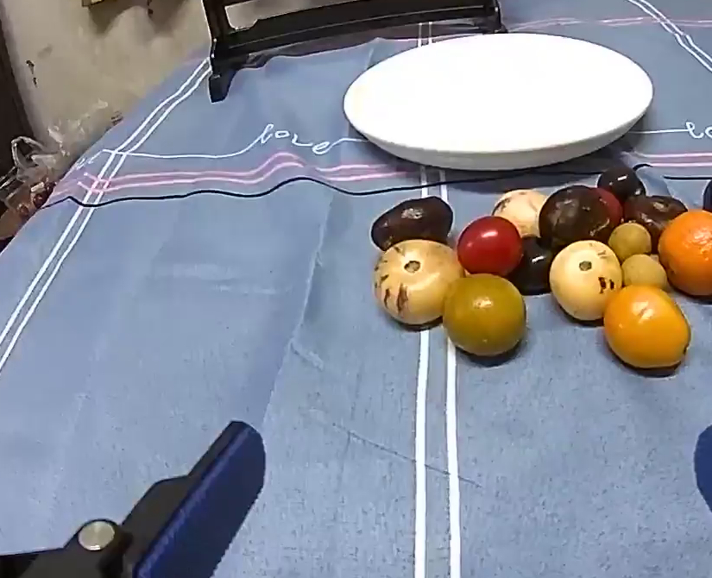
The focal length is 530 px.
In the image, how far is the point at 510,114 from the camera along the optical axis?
0.417m

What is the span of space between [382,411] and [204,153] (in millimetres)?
329

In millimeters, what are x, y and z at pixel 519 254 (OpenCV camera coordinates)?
(82, -17, 258)

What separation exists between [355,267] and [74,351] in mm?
193

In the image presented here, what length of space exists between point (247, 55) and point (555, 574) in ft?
2.171

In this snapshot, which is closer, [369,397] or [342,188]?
[369,397]

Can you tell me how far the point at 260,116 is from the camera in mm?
505

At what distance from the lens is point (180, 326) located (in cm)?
30.8

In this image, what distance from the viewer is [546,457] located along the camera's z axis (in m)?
0.200

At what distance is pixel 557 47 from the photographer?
18.08 inches

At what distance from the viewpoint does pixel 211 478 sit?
0.304ft

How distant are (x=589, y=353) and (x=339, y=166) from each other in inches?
9.65

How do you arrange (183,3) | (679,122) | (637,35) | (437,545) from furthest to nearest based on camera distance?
1. (183,3)
2. (637,35)
3. (679,122)
4. (437,545)

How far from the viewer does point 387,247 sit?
0.291 m

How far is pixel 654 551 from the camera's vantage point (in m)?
0.155

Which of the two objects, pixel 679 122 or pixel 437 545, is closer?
pixel 437 545

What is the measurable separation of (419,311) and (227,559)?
0.485ft

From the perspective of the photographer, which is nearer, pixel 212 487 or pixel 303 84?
pixel 212 487

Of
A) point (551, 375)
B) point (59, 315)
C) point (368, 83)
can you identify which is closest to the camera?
point (551, 375)

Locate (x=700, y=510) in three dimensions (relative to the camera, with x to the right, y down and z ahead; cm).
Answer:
(12.7, 8.9, 16.0)

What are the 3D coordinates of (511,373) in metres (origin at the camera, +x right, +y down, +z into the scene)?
(0.071, 0.040, 0.235)

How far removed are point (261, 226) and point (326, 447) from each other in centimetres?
18.2

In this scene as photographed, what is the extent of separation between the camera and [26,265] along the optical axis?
15.22 inches
